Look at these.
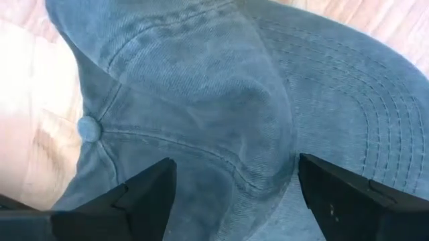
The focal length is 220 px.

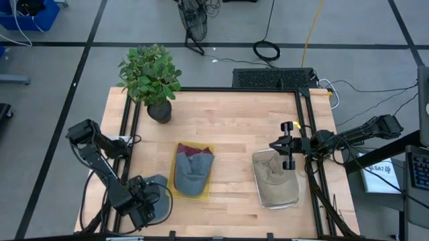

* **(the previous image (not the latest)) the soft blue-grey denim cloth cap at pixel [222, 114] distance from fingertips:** 25 mm.
